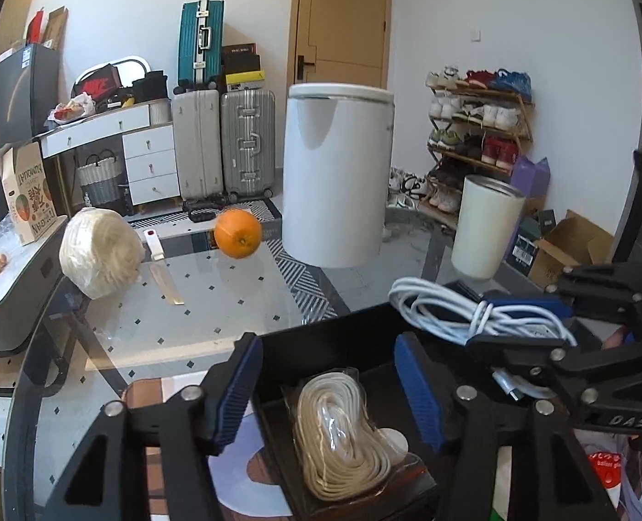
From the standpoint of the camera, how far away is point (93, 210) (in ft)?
0.897

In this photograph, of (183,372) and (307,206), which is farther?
(307,206)

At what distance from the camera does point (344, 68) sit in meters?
2.014

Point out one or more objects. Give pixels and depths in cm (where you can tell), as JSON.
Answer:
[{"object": "white tumbler", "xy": [486, 227], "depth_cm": 29.4}, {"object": "glass table", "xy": [192, 307]}, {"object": "black tray", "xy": [331, 330], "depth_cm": 17.2}, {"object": "knife", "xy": [163, 270], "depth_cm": 33.5}, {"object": "tall white appliance", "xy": [337, 176], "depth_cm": 30.7}]

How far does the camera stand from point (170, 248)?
0.384 m

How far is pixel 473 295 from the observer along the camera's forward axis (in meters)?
0.193

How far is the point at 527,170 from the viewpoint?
1.055 m

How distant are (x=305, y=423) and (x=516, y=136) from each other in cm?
158.0

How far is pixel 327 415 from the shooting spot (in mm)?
161

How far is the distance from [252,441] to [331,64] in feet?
8.299

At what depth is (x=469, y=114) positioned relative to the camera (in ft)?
4.233

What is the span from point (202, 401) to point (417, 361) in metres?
0.074

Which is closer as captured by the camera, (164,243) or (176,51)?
(164,243)

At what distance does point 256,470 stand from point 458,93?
189.5 cm

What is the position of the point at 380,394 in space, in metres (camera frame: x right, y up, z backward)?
(0.044, -0.102, -0.193)

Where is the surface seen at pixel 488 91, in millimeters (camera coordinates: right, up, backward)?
(895, 921, -1116)

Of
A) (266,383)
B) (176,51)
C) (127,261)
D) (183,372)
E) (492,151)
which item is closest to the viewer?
(266,383)

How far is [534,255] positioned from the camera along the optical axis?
1.083 metres
